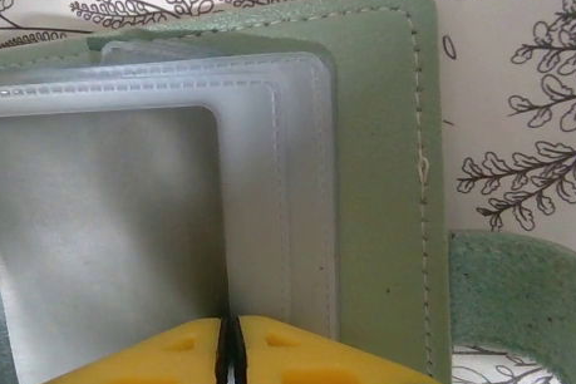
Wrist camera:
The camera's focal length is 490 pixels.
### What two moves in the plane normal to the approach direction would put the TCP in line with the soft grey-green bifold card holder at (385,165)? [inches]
1.0 in to the right, 1.4 in up.

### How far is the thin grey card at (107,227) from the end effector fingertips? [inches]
1.2 in.

